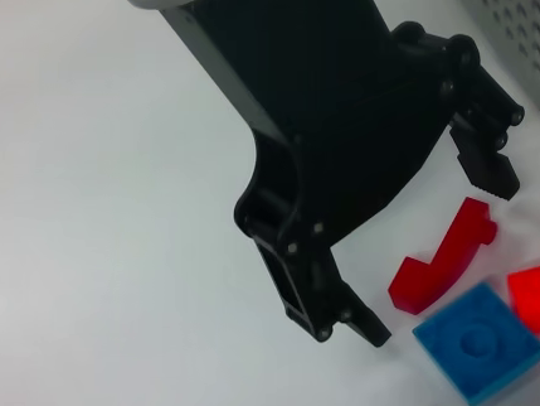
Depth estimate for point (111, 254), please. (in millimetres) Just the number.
347
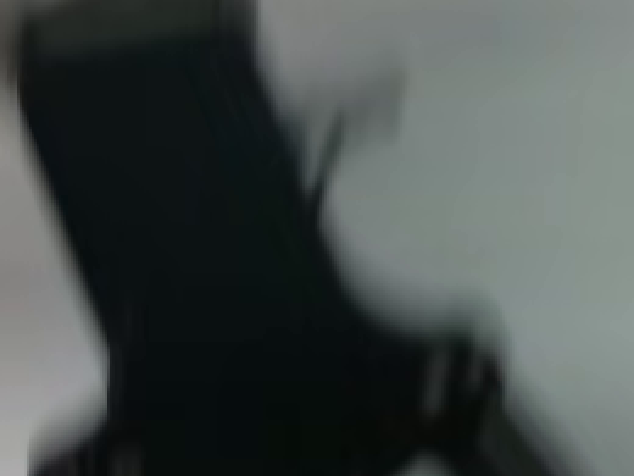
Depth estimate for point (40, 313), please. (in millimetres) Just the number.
536
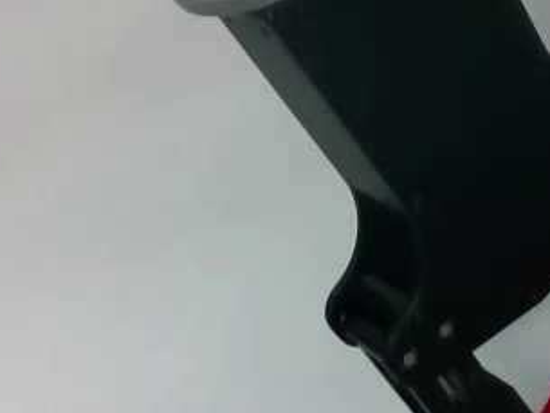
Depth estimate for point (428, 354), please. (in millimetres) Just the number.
215
